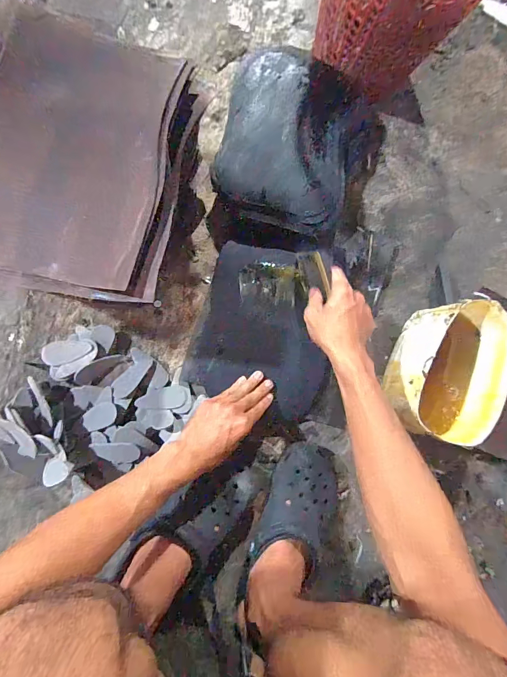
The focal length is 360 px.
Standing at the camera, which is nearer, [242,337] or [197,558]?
[197,558]

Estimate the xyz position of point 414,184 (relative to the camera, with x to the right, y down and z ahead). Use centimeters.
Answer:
(28.1, -26.8, 62.6)

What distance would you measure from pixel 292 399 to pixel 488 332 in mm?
305

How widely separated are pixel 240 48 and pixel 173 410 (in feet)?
2.04

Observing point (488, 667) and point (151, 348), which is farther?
point (151, 348)

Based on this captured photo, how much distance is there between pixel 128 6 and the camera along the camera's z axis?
59.3cm

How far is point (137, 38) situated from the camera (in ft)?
1.93

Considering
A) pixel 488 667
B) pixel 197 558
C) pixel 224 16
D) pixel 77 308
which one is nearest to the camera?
pixel 488 667

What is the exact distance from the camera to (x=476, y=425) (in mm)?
502

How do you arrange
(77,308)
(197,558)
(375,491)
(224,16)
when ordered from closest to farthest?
(375,491) → (197,558) → (77,308) → (224,16)

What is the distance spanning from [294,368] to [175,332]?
7.80 inches

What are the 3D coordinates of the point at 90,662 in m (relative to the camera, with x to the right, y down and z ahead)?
(-0.066, 0.132, 0.146)

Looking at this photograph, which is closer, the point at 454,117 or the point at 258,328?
the point at 258,328

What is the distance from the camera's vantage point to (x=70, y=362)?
20.22 inches

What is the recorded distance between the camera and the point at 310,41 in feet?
2.07

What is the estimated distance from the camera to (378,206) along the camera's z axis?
620 mm

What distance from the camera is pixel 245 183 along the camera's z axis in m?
0.55

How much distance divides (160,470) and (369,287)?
0.42m

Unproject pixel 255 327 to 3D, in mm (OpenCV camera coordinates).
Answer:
(3, -17, 568)

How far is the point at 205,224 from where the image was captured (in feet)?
1.93

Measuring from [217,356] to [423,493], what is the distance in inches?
13.17

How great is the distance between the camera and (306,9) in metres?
0.63

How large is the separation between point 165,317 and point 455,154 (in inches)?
22.84
